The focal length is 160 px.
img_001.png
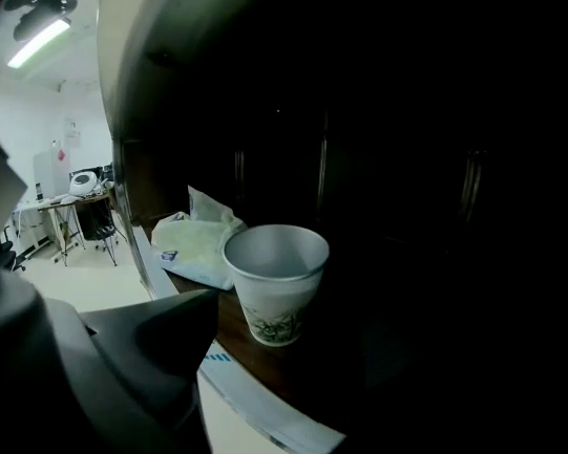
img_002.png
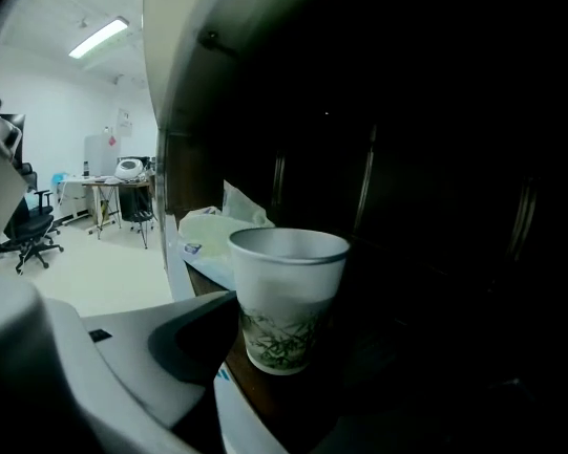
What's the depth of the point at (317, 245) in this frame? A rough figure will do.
I'd estimate 10 centimetres.
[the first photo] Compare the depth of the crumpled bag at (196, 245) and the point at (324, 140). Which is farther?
The point at (324, 140) is further away.
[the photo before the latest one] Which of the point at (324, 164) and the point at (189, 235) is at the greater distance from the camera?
The point at (324, 164) is deeper.
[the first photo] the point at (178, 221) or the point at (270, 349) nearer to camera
The point at (270, 349) is closest.
